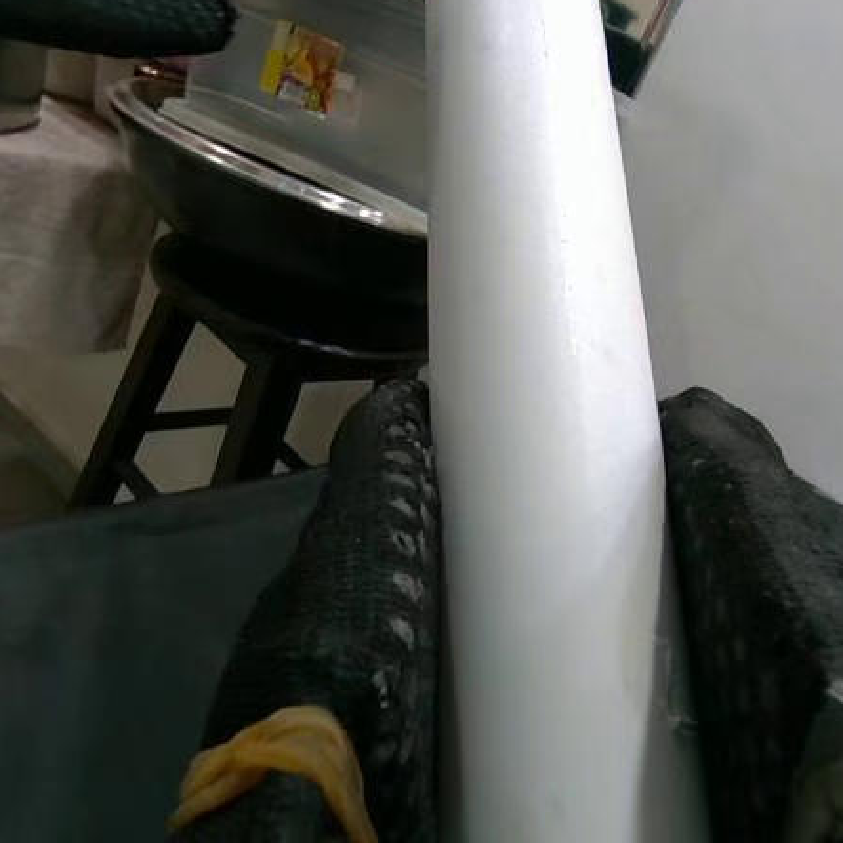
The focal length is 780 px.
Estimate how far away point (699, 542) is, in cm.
6.9
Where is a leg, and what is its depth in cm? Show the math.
Location: (538, 308)
Edges: (429, 388), (652, 381)
Apparent size = sqrt((652 - 429)**2 + (388 - 381)**2) = 223 px
Real size ~ 2.4 cm
Distance from the camera = focal length * real size / apparent size = 780 * 2.4 / 223 = 8.4 cm
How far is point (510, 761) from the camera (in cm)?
6.5
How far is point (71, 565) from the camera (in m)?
0.247
